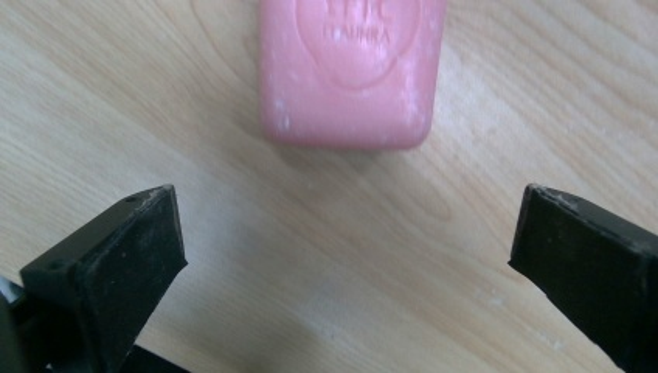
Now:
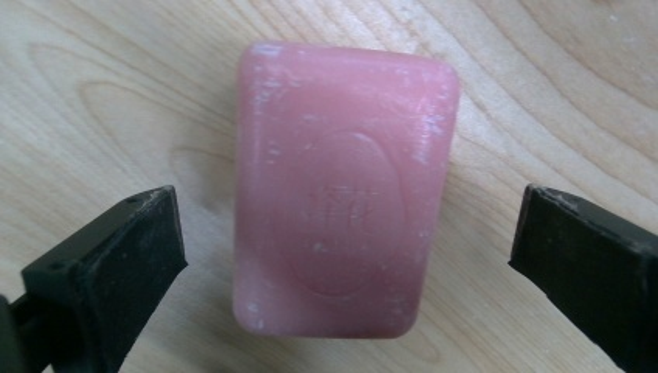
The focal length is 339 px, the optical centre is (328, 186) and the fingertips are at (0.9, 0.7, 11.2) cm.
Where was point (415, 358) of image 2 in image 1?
[426, 214]
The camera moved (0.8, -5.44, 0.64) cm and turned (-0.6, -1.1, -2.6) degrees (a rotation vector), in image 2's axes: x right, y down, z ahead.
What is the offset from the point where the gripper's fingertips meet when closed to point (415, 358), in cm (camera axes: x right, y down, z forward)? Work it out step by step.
Same point in image 1: (426, 214)
Lens distortion: small
With the camera's turn undone = (426, 214) rotated by (0.6, 1.1, 2.6) degrees = (432, 215)
Disparity in y = 215 - 358 = -143 px
Pixels from centre = 215 - 186 = 29 px
Depth = (focal length · move down - pixels from centre · move ahead) / disparity = (339 · (-5.44) - 29 · 0.64) / (-143) = (-1844.16 - 18.56) / (-143) = -1862.72 / (-143) = 13.0 cm
Right of the camera = (x - centre x) · depth / focal length = (415 - 328) · 13.0 / 339 = 3.3 cm
Down from the camera = (y - centre y) · depth / focal length = (358 - 186) · 13.0 / 339 = 6.6 cm
From the fingertips = (right, down, depth) - fingertips = (3.3, 6.6, 13.0) - (0.9, 0.7, 11.2) = (2.4, 5.9, 1.8) cm
Is that point where the fingertips would close? no
